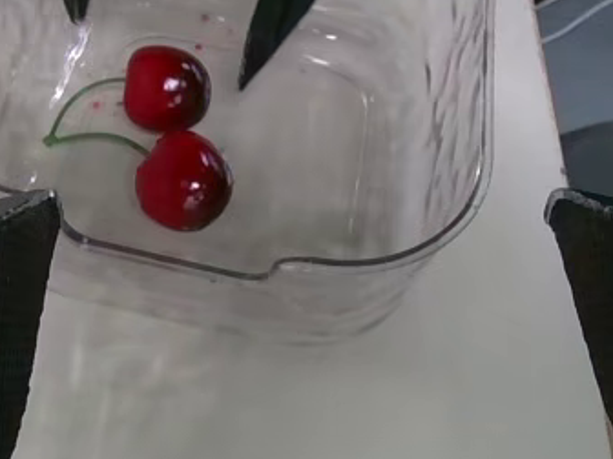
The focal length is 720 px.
Determine whether the glossy red cherry near x=185, y=177 is wider than 42 mm. (yes/no)
no
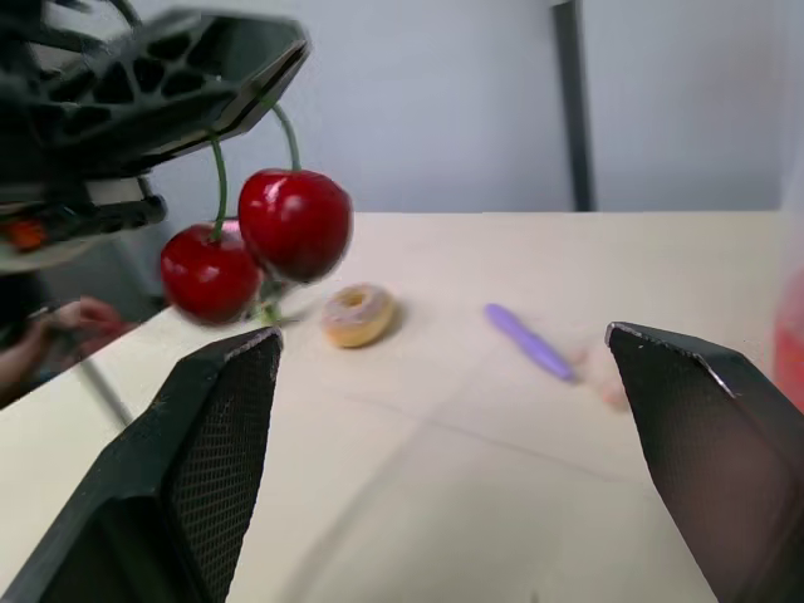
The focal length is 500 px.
Determine whether the doughnut near x=358, y=313 is wider than 40 mm. (yes/no)
yes
